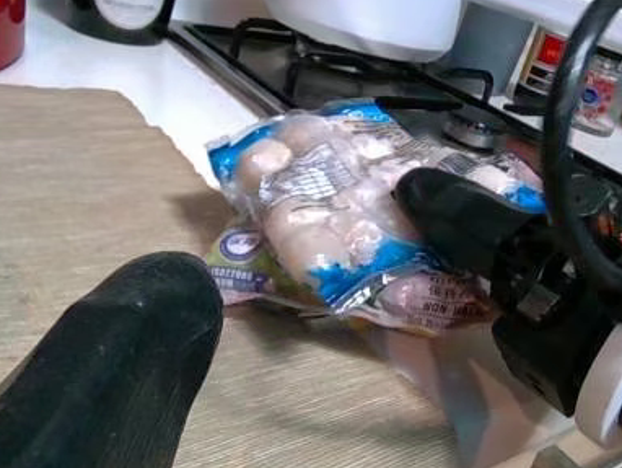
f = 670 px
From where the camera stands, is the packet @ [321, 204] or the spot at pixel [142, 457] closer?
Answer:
The spot at pixel [142, 457] is nearer the lens.
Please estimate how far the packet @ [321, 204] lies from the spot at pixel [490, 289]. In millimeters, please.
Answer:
~66 millimeters
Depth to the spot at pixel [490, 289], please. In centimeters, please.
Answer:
I'd estimate 21.3 centimeters.
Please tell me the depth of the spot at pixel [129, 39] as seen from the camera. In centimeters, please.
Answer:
Somewhere near 56.5 centimeters.
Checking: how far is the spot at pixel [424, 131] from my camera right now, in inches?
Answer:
19.8 inches.
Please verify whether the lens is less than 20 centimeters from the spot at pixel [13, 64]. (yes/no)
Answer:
no
